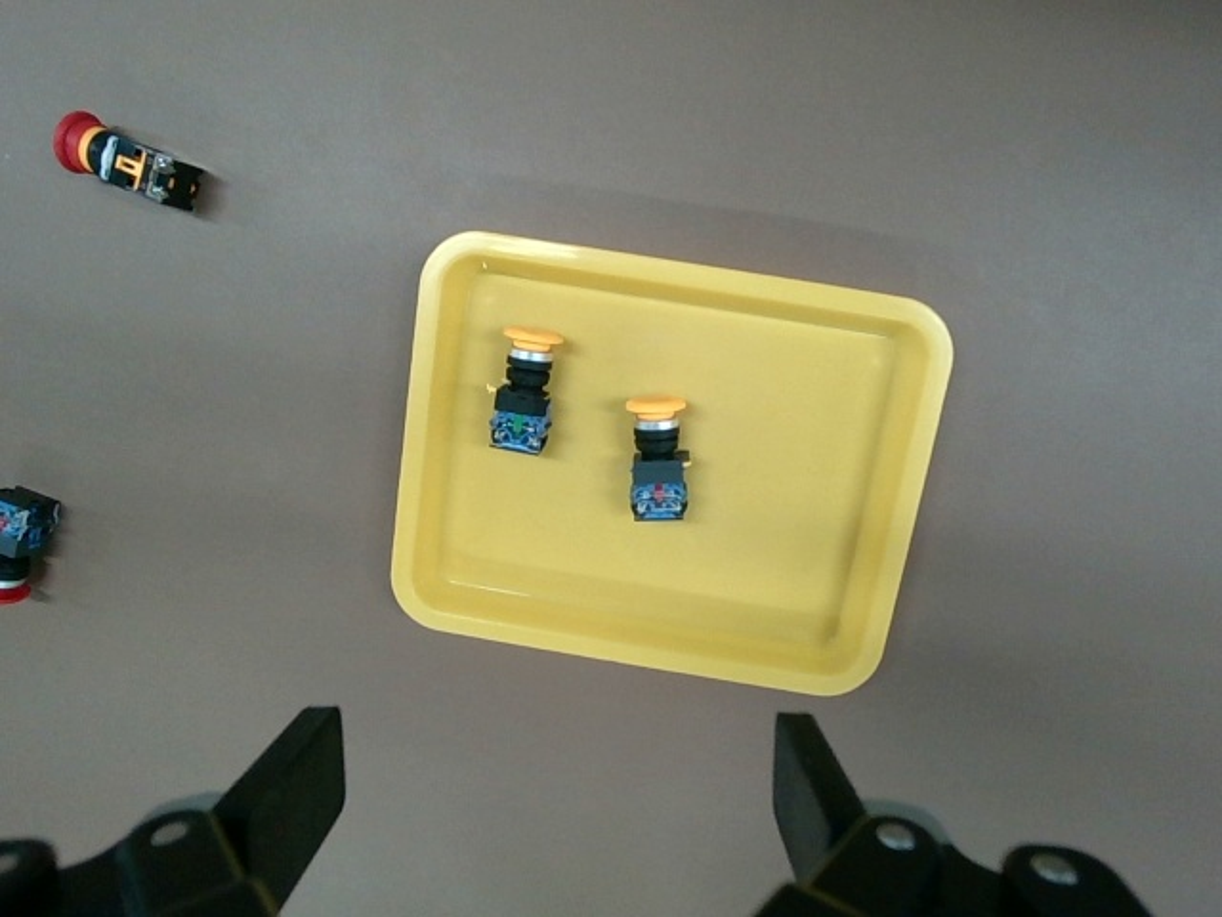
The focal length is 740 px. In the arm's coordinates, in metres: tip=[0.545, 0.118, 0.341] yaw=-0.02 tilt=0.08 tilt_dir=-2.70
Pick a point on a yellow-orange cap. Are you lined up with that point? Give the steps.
Yellow-orange cap: at (659, 405)
Where the gripper would land: (630, 479)
Error right in the image ≈ 0.019 m
Error up in the image ≈ 0.047 m
Image right, in the arm's axes = (cos(yaw), sin(yaw)) = (cos(-0.02), sin(-0.02)) = (1.000, -0.020)
Image up, in the arm's axes = (-sin(yaw), cos(yaw)) = (0.020, 1.000)
Move = error right × image right + error up × image up = 0.019 × (1.000, -0.020) + 0.047 × (0.020, 1.000) = (0.020, 0.047) m
Goal = tip + move = (0.545, 0.118) + (0.020, 0.047) = (0.565, 0.165) m
Distance to move = √(0.020² + 0.047²) = 0.051 m
Lined up (within 0.02 m)? 0.051 ≥ 0.02, so no
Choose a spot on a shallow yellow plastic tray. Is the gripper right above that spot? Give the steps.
Shallow yellow plastic tray: at (812, 383)
Where the gripper would land: (630, 479)
Error right in the image ≈ 0.119 m
Error up in the image ≈ 0.059 m
Image right, in the arm's axes = (cos(yaw), sin(yaw)) = (cos(-0.02), sin(-0.02)) = (1.000, -0.020)
Image up, in the arm's axes = (-sin(yaw), cos(yaw)) = (0.020, 1.000)
Move = error right × image right + error up × image up = 0.119 × (1.000, -0.020) + 0.059 × (0.020, 1.000) = (0.120, 0.057) m
Goal = tip + move = (0.545, 0.118) + (0.120, 0.057) = (0.665, 0.175) m
Distance to move = √(0.120² + 0.057²) = 0.133 m
Lined up (within 0.02 m)? 0.133 ≥ 0.02, so no
